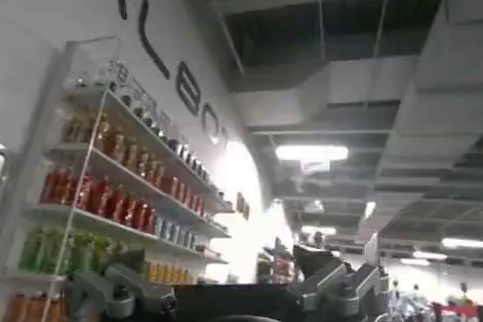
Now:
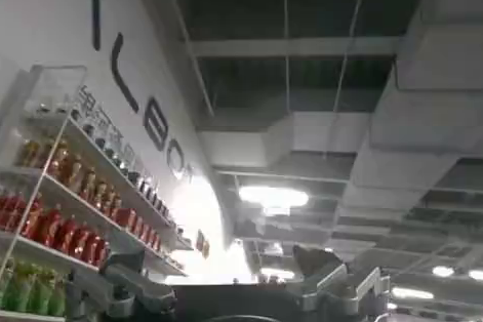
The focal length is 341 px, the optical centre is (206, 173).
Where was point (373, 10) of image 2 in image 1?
out of view
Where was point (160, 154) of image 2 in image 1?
[195, 119]
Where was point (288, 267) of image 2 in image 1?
[330, 223]
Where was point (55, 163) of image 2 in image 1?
[100, 136]
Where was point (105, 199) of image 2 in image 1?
[148, 168]
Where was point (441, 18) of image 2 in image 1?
out of view
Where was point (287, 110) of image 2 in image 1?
[322, 61]
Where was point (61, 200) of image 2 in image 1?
[108, 172]
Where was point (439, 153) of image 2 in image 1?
out of view
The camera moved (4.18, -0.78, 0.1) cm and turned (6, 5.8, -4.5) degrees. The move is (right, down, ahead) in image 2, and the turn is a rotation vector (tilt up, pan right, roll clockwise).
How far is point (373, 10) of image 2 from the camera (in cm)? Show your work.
In image 1: out of view, so can't triangulate
Estimated depth: about 359.0 cm
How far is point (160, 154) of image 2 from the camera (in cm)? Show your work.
In image 1: (195, 119)
Lens distortion: small
Corrected for the turn = (195, 119) rotated by (-6, -5.8, 4.5) degrees = (163, 153)
Parallax in x = 163 - 160 = 3 px, too small to triangulate
Estimated depth: about 386.1 cm
